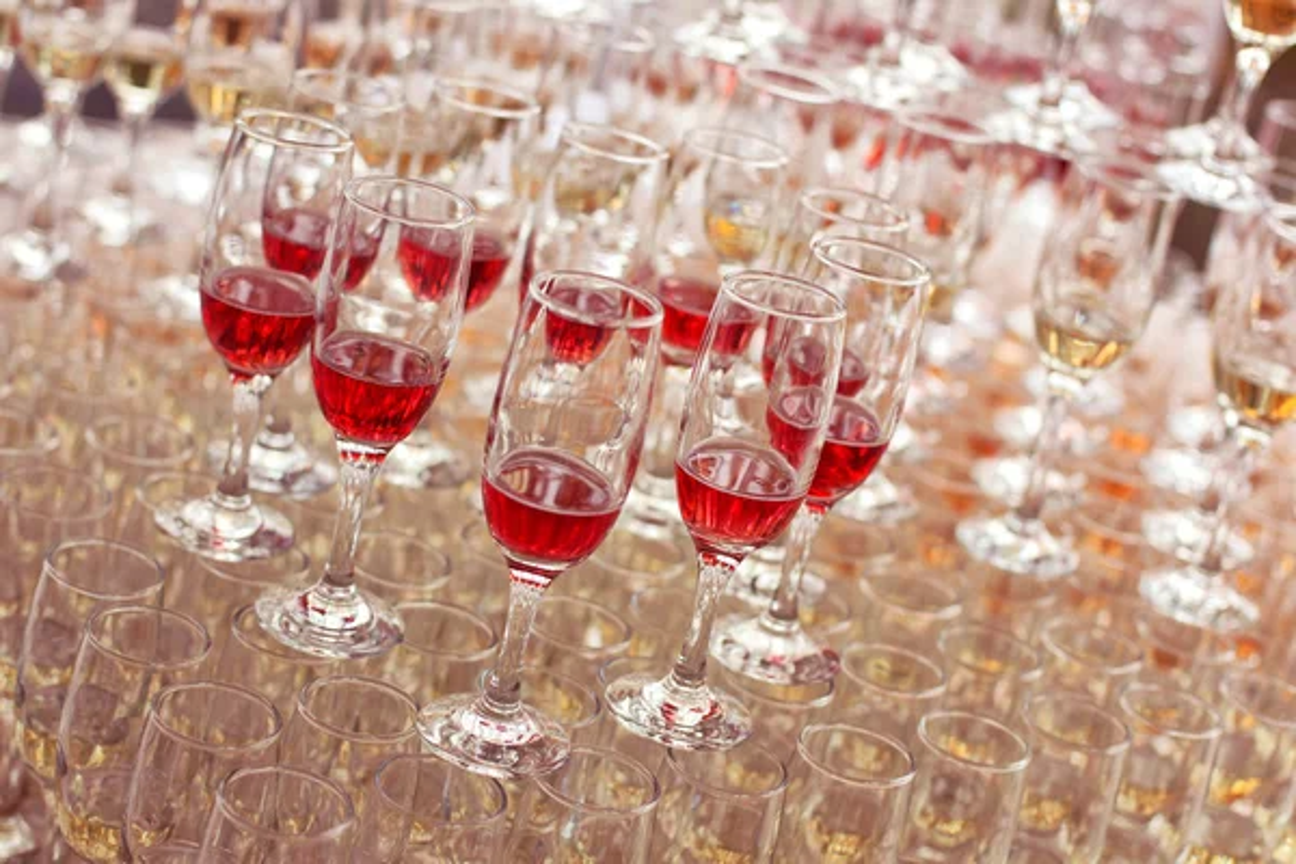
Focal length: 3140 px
Q: Which of the surface at [614, 210] and the crystal glassware at [739, 478] is the camera farther from?
A: surface at [614, 210]
Q: How far is the glass stem at [1044, 448] from the glass rim at [590, 318] (centimetres)? Leave out the unit.
A: 47.7
Q: What's the depth of the glass foot base at [493, 739] in this frame (centimetres)? Leave out the unit.
A: 111.6
Q: How far away does the glass stem at [1044, 448] sit from the point where this was shot (centimetres)? Leave out the unit.
A: 150.8
Q: Depth reading at the red wine at [547, 508] (centimetres)? Leave out the unit.
A: 110.2
Q: Which would the camera see as farther away: the surface at [968, 154] or the glass rim at [590, 318]?
A: surface at [968, 154]
Q: Camera-to-wine glass at [554, 491] range (centimetres)? Leave out the unit.
A: 110.9
